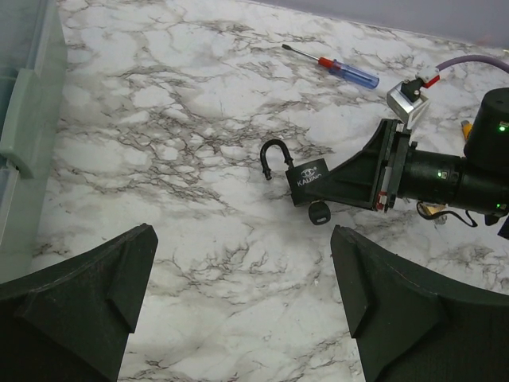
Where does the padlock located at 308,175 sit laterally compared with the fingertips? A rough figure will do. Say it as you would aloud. Seven centimetres right
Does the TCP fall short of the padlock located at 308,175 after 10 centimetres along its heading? Yep
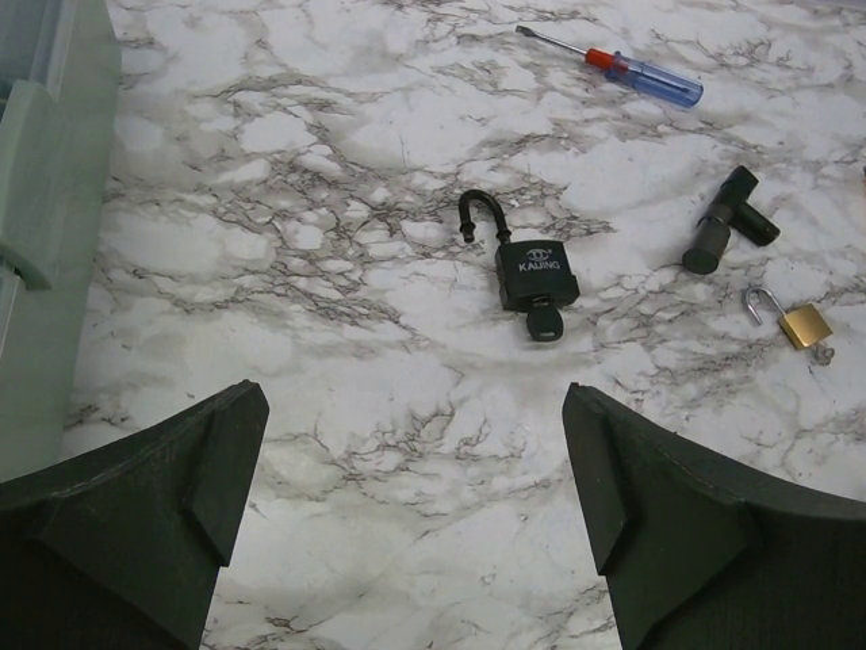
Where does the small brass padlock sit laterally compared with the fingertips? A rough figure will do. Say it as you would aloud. Thirty-two centimetres right
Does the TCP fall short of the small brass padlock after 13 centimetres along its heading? Yep
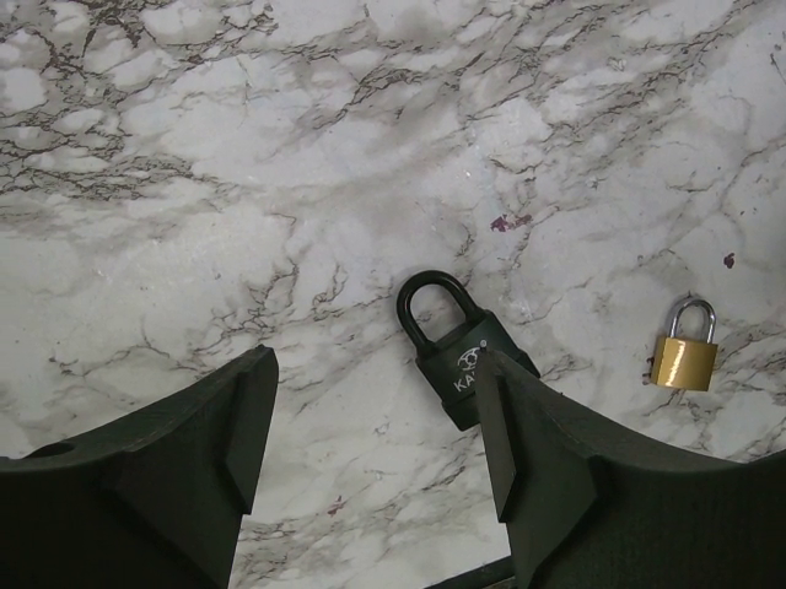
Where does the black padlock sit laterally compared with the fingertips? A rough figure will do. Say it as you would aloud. Four centimetres right
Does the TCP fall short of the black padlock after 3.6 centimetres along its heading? Yep
